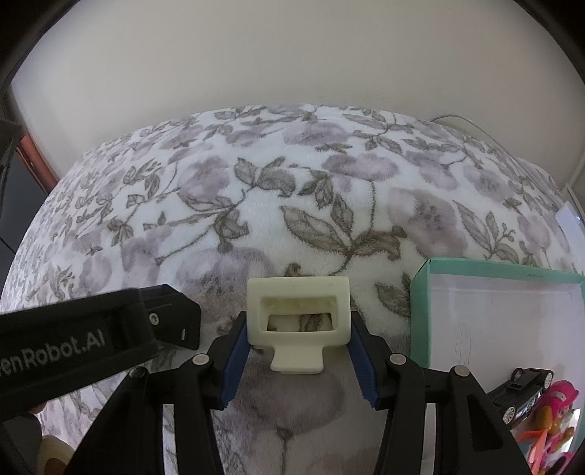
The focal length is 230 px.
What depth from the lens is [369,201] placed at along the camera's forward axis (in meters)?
0.166

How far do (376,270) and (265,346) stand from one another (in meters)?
0.084

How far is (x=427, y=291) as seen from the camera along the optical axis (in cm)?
9.8

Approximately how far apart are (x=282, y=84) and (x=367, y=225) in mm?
298

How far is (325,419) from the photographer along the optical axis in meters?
0.098

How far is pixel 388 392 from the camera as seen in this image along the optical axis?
0.202 ft

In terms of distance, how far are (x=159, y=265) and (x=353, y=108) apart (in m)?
0.313

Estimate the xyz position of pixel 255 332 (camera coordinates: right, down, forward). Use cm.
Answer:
(-2.0, 3.7, 10.6)

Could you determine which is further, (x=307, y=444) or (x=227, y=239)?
(x=227, y=239)

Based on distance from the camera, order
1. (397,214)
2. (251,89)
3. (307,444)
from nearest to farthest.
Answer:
(307,444) → (397,214) → (251,89)

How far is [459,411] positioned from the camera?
44 millimetres

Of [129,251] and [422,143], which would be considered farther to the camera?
[422,143]

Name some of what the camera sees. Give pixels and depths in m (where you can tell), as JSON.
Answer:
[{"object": "toy car", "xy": [523, 394]}, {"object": "box", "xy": [421, 303], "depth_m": 0.105}, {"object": "wall", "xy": [293, 54]}]

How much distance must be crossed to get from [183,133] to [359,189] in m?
0.297

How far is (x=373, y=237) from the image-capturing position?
15.3 cm

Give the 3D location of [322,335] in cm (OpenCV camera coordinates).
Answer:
(1.2, 3.7, 10.2)

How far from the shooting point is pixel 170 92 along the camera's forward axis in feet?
1.018

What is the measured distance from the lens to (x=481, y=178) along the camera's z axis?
0.179 m
